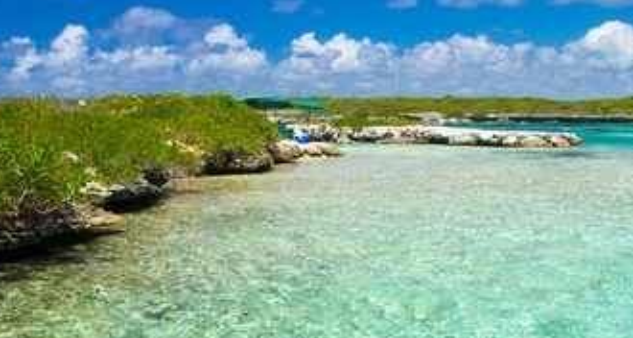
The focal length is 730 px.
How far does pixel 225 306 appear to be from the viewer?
1029 centimetres

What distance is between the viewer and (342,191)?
81.2ft

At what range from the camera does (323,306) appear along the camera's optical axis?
33.8ft

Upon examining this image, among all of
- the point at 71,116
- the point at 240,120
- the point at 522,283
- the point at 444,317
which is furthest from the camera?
the point at 240,120

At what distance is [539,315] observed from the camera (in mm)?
9836

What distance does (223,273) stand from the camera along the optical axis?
12265 mm

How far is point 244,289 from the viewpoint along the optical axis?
36.9ft

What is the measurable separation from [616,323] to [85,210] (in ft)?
33.1

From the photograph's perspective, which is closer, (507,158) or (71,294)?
(71,294)

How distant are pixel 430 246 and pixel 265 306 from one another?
17.3 feet

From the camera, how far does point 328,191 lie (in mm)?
24706

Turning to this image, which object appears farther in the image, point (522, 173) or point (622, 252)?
point (522, 173)

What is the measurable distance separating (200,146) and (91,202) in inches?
538

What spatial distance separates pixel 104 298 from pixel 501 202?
13887 millimetres

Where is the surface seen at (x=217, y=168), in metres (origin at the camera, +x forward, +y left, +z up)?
(30.52, 4.09, 0.03)

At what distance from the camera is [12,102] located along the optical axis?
1027 inches

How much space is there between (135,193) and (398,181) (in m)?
11.9

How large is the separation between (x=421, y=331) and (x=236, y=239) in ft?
22.8

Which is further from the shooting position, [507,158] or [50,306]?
[507,158]

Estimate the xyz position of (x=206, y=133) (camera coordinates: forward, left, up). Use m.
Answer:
(30.08, 4.49, 1.44)

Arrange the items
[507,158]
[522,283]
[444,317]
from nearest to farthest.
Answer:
[444,317], [522,283], [507,158]

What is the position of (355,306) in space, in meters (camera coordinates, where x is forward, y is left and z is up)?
(10.30, -0.56, -1.93)

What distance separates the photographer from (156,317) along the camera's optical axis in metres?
9.72
